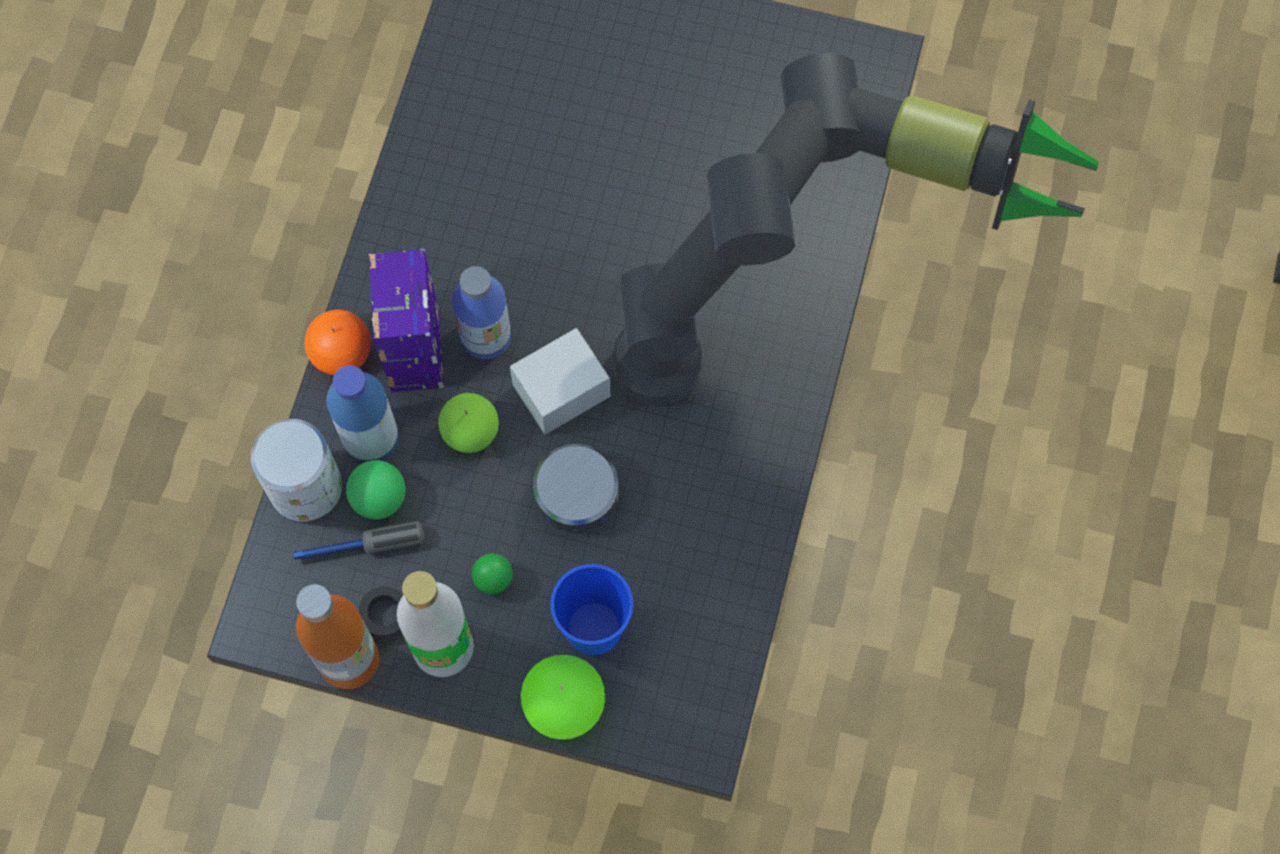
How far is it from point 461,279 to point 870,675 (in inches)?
42.71

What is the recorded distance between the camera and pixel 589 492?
6.702 feet

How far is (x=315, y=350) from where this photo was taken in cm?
207.4

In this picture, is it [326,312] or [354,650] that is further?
[326,312]

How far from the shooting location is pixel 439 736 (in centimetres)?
280.6

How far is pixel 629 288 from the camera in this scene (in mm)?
1974

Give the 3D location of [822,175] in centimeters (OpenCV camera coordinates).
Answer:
(19.5, -26.9, 219.6)

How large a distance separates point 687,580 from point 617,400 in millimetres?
203

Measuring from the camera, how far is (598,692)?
1955 mm

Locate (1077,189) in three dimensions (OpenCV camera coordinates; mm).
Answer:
(655, -356, 3076)

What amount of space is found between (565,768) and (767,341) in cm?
89.1

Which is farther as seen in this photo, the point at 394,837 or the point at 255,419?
the point at 255,419

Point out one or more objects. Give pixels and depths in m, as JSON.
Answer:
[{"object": "bottle", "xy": [335, 638], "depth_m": 1.862}]

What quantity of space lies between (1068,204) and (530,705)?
681 mm

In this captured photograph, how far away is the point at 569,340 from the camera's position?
81.64 inches

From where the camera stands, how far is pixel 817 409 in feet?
6.92

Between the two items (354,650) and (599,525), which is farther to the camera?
(599,525)

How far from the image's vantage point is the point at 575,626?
203.0 cm
